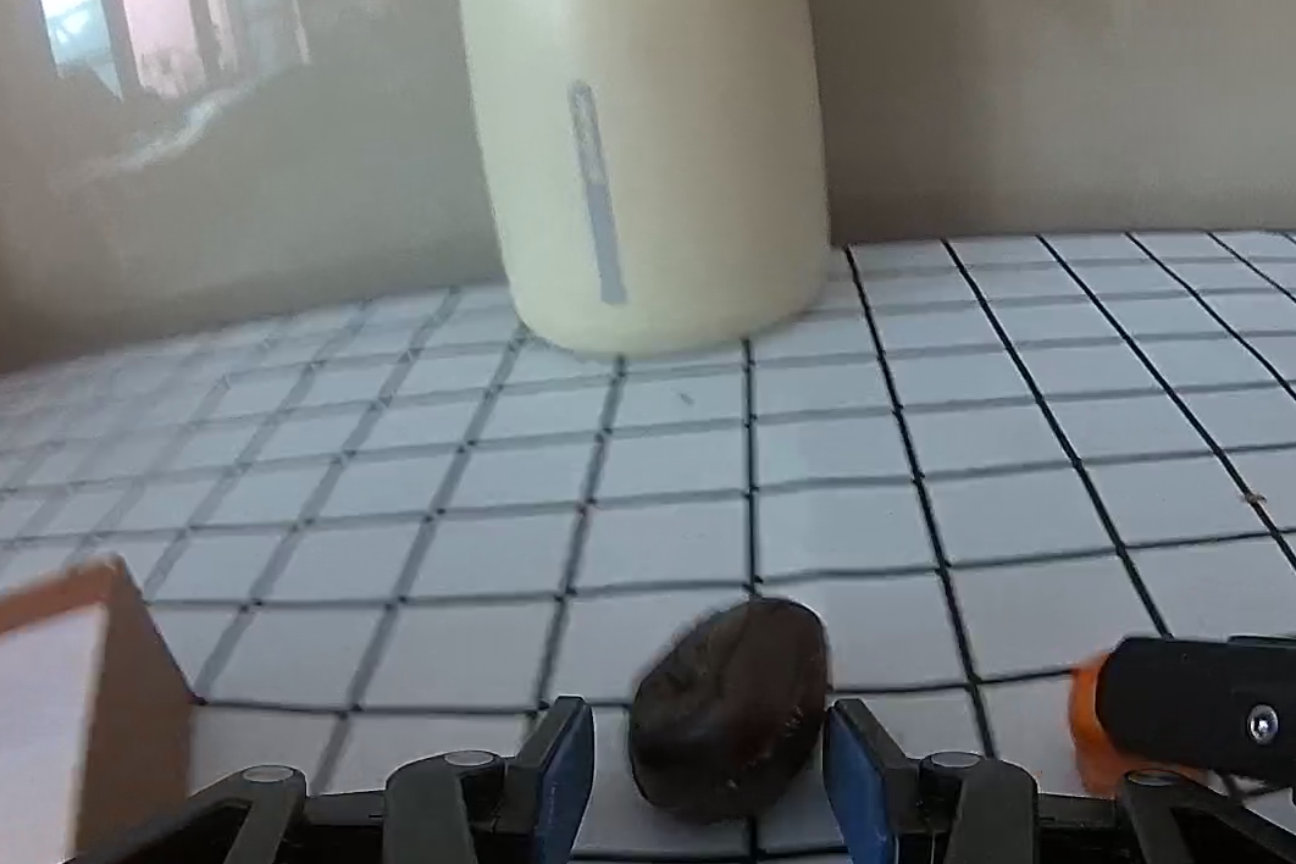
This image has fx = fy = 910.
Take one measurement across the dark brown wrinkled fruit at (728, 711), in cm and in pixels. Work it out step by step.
True size ≈ 3.5 cm
Edges: (728, 610), (728, 819)
Size in pixels = 819 − 610 = 209 px
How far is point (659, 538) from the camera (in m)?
0.24
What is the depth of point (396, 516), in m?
0.27
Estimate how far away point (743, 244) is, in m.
0.32
